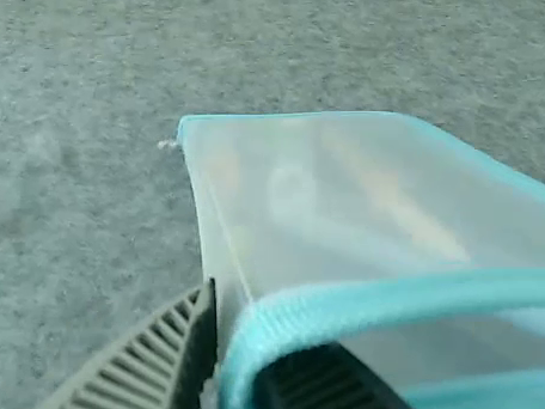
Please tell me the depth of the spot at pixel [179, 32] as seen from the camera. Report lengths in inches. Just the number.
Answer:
14.7
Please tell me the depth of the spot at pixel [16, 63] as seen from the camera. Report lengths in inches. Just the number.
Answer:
14.0
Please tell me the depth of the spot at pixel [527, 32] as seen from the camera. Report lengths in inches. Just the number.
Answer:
14.1
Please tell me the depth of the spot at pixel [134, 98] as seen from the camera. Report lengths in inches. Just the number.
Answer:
13.0
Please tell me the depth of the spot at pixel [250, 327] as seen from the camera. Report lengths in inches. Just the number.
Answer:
3.9
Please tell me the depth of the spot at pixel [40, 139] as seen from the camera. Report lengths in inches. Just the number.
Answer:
12.2
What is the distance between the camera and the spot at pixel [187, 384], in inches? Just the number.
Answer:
3.8
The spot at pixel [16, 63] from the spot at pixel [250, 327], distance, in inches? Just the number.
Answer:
12.8
